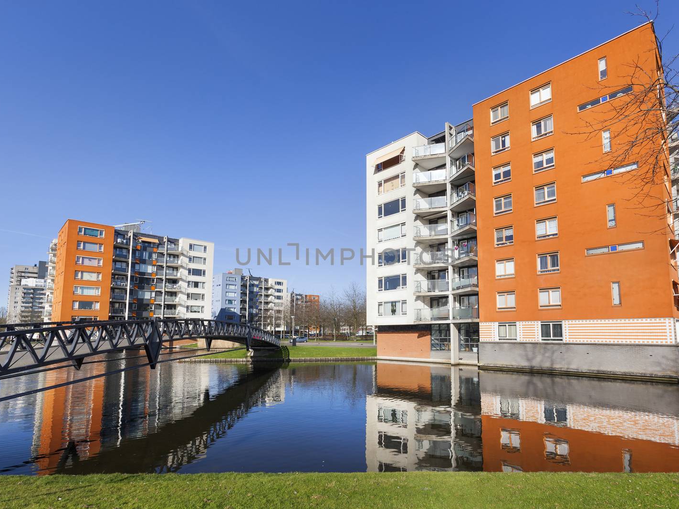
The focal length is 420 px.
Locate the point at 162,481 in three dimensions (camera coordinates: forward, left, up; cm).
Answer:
(925, 384, -492)

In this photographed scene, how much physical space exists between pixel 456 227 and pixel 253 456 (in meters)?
33.2

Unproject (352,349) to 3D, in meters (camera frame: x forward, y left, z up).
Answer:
(54.61, -1.69, -12.30)

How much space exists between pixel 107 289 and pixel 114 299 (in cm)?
264

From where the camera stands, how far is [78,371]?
3681 centimetres

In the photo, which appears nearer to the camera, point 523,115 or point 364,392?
point 364,392

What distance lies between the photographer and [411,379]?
31971 mm

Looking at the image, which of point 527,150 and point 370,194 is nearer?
point 527,150

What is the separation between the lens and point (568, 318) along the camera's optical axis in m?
31.5

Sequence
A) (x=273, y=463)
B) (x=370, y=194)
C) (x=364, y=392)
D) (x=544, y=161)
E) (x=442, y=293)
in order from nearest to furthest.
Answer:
(x=273, y=463) → (x=364, y=392) → (x=544, y=161) → (x=442, y=293) → (x=370, y=194)

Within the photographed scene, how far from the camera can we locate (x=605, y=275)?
97.7 ft

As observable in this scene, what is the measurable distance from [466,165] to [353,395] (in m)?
24.6

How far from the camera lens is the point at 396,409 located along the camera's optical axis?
21.2m

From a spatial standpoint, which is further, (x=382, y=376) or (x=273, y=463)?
(x=382, y=376)

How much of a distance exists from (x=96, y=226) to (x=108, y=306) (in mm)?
13427

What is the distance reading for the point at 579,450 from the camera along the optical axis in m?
13.2

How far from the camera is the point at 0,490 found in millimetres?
8442

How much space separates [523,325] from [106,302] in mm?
64353

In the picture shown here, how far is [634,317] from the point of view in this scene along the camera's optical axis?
28218mm

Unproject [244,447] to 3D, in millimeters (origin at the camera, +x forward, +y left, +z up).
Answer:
(15092, 3381, -6846)

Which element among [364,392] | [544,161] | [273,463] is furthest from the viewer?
[544,161]

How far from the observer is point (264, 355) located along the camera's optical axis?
163 ft

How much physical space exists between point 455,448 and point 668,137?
1118 cm
